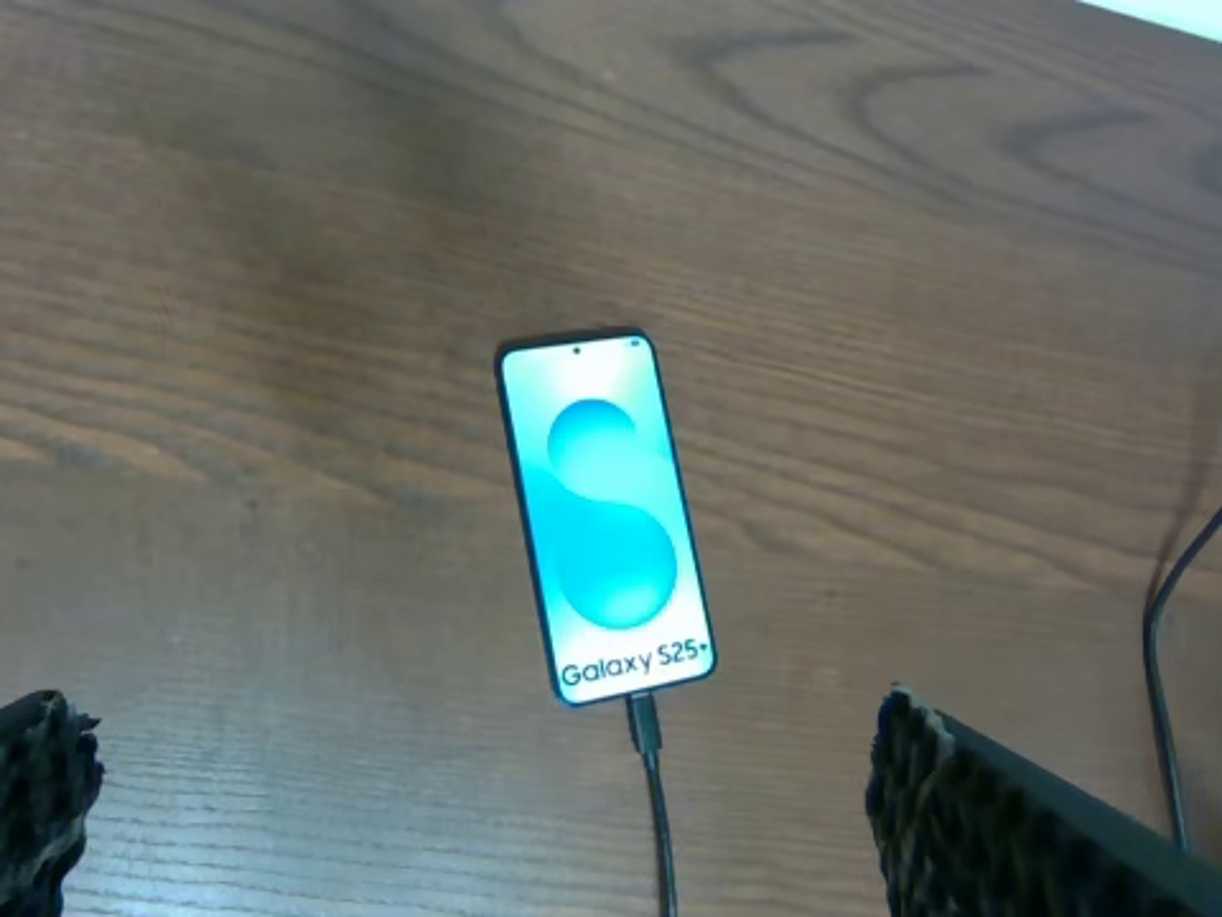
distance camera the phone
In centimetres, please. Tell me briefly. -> Maybe 35.7 cm.
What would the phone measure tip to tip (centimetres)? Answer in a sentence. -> It measures roughly 15.8 cm.
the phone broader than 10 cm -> No
